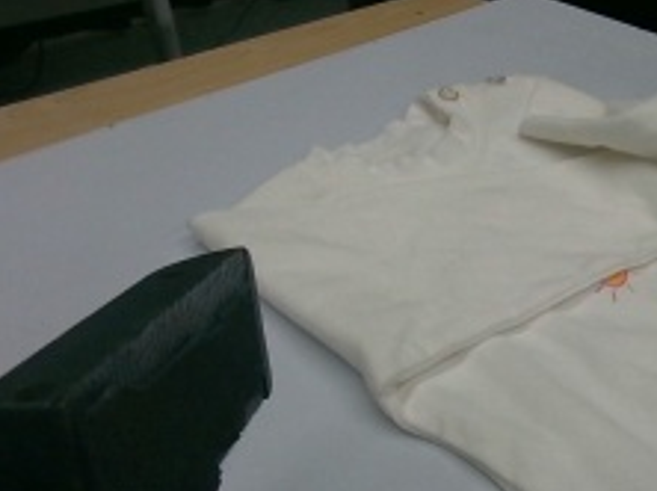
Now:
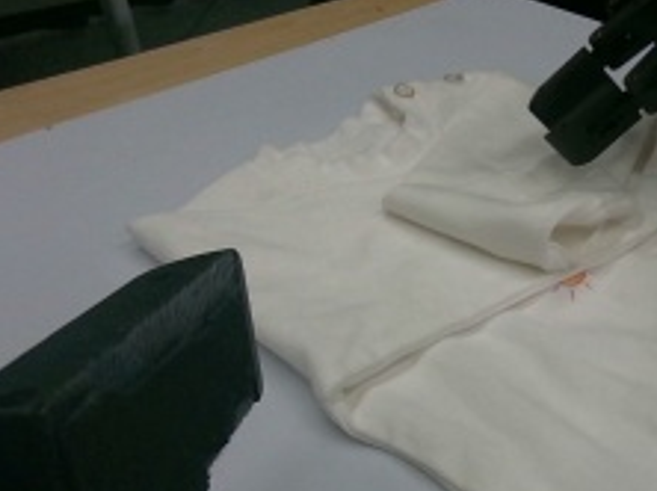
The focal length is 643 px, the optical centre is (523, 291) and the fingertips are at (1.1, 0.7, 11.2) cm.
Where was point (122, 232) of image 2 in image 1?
[182, 228]
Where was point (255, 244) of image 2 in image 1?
[307, 241]
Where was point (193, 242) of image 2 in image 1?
[250, 238]
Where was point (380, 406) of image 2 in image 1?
[430, 401]
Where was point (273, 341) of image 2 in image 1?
[327, 336]
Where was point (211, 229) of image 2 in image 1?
[266, 226]
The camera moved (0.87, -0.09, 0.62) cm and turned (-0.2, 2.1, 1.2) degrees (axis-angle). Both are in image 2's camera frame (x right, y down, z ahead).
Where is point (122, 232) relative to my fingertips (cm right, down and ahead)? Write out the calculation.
Same point in image 1: (182, 228)
Lens distortion: small
Corrected for the turn = (182, 228) rotated by (0.2, -2.1, -1.2) degrees = (150, 232)
Shift in x = 150 − 122 = 28 px
Pixels from centre = 150 − 523 = -373 px
Depth = (focal length × move right − pixels from centre × move ahead) / shift = (643 × 0.87 − (-373) × 0.62) / 28 = (559.41 − (-231.26)) / 28 = 790.67 / 28 = 28.2 cm
Right of the camera ≈ -17.8 cm
Down from the camera ≈ -2.6 cm
Offset = (right, down, depth) − fingertips = (-17.8, -2.6, 28.2) − (1.1, 0.7, 11.2) = (-18.9, -3.3, 17.0) cm
Between the fingers? no
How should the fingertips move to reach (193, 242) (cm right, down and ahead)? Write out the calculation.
Same point in image 1: (250, 238)
Lens distortion: small
Corrected for the turn = (250, 238) rotated by (0.2, -2.1, -1.2) degrees = (221, 241)
Shift in x = 221 − 193 = 28 px
Pixels from centre = 221 − 523 = -302 px
Depth = (focal length × move right − pixels from centre × move ahead) / shift = (643 × 0.87 − (-302) × 0.62) / 28 = (559.41 − (-187.24)) / 28 = 746.65 / 28 = 26.7 cm
Right of the camera = (x − centre x) × depth / focal length = (193 − 523) × 26.7 / 643 = -13.7 cm
Down from the camera = (y − centre y) × depth / focal length = (242 − 291) × 26.7 / 643 = -2.0 cm
Offset = (right, down, depth) − fingertips = (-13.7, -2.0, 26.7) − (1.1, 0.7, 11.2) = (-14.8, -2.7, 15.5) cm
Between the fingers? no
